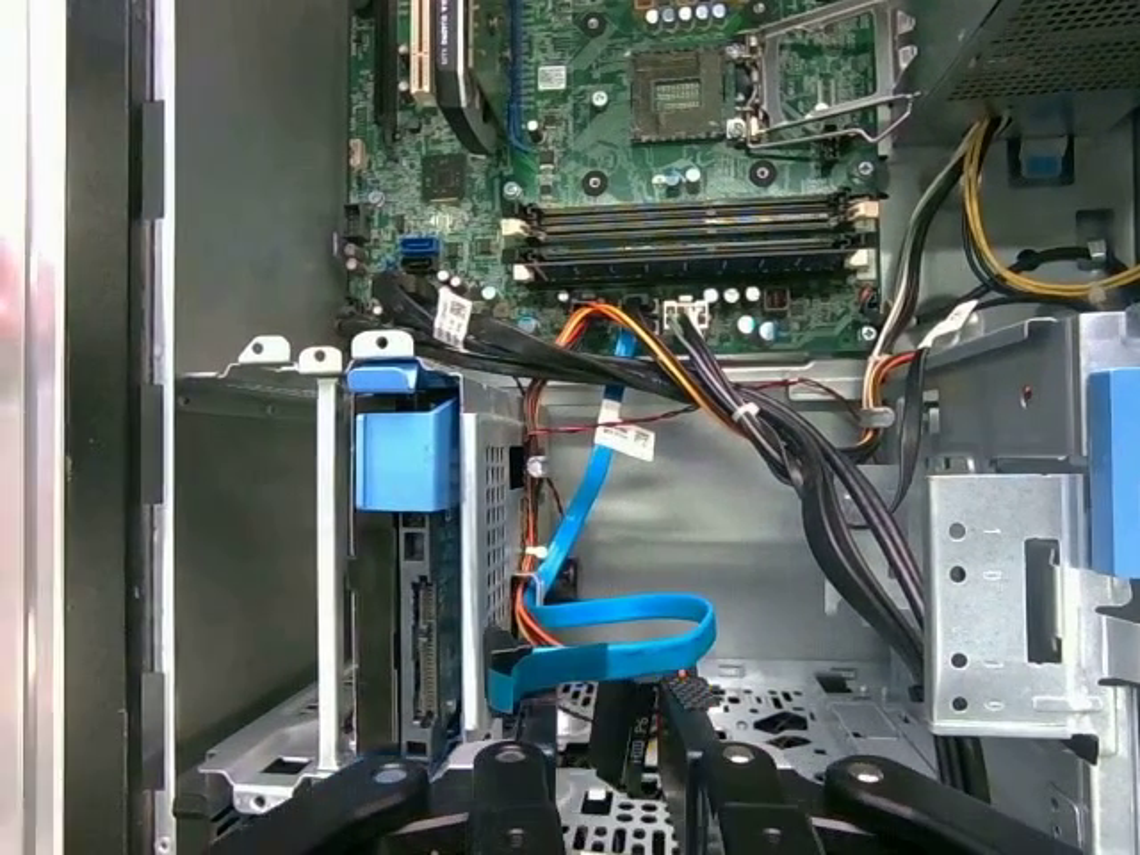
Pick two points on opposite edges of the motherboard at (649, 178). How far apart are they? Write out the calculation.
Real size ≈ 24.4 cm
Edges: (350, 178), (880, 178)
Apparent size = 880 - 350 = 530 px
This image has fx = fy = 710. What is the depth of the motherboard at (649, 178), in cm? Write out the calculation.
Distance from the camera = focal length · real size / apparent size = 710 · 24.4 / 530 = 32.7 cm
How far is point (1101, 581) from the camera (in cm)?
16.1
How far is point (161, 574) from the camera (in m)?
0.186
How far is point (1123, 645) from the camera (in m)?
0.157
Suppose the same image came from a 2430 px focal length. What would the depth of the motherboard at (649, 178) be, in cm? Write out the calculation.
Distance from the camera = focal length · real size / apparent size = 2430 · 24.4 / 530 = 111.9 cm
